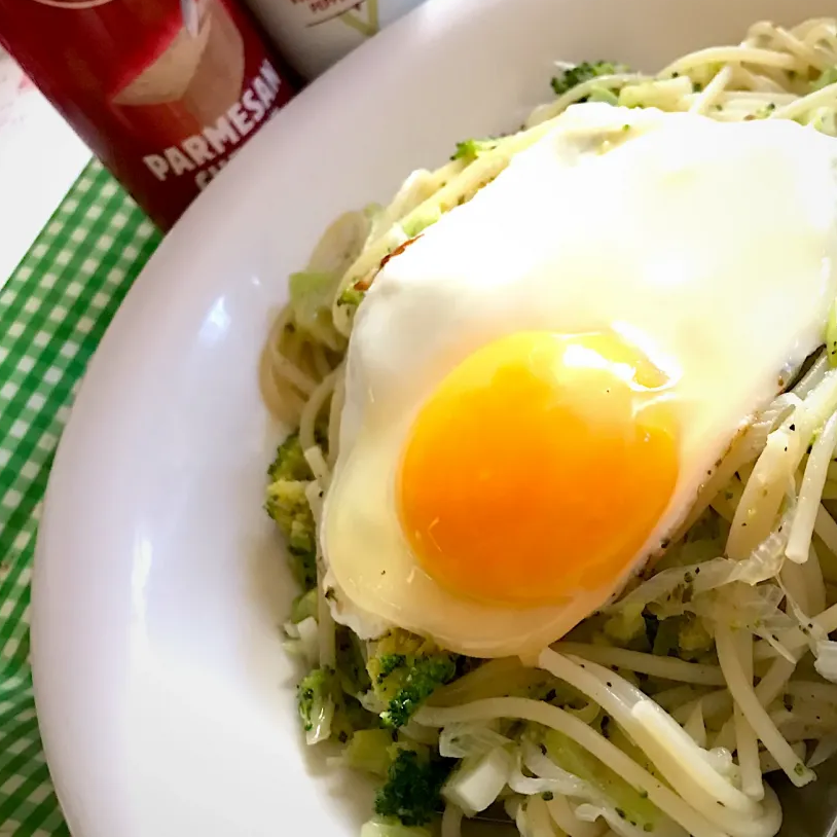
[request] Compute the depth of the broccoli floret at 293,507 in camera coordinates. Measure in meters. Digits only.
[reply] 0.276
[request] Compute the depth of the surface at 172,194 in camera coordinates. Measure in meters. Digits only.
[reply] 0.308
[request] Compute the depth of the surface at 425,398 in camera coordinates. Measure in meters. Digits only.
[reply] 0.250
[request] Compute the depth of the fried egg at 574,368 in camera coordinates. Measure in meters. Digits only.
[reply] 0.238
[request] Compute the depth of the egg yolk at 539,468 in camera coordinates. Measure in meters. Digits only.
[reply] 0.234
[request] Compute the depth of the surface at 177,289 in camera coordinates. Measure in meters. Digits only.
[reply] 0.288
